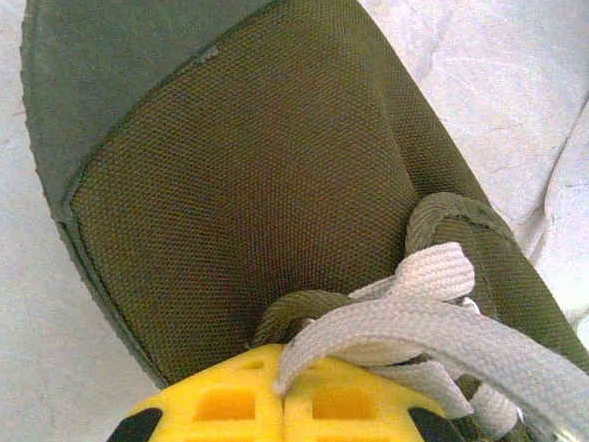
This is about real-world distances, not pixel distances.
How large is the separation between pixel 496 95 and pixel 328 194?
0.128 metres

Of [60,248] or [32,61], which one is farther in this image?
[60,248]

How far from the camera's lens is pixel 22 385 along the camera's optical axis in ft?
0.321

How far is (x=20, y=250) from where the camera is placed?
0.323 feet

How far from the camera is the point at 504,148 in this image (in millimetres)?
174

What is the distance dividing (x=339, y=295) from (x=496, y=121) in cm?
13.6

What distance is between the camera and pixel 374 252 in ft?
0.282

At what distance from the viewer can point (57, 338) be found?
0.101 meters

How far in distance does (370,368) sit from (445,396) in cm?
1.3

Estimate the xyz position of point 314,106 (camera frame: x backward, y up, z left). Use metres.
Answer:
(-0.089, 0.026, -0.005)

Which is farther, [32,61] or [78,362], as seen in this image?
[78,362]

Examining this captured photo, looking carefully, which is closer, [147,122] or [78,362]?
[147,122]

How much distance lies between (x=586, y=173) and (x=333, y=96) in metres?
0.173

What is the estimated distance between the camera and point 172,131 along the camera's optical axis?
79 millimetres

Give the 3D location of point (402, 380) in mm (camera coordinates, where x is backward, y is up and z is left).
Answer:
(-69, -28, -19)

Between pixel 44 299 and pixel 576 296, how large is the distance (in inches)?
8.71

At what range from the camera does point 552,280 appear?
0.184 metres

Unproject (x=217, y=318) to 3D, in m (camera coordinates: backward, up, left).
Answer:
(-0.083, -0.021, 0.016)

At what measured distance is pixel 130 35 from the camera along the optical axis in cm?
7.7

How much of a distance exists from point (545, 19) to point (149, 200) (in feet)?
0.680

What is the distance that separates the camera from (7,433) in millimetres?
96
